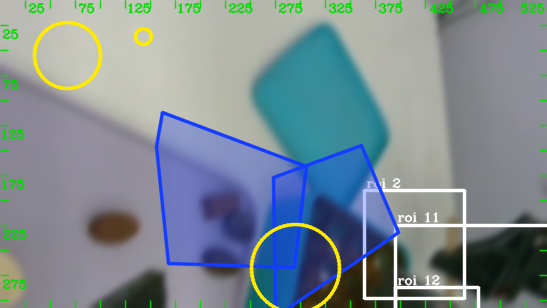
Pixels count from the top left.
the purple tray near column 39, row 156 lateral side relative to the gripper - left
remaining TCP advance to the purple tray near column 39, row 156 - 15.5 cm
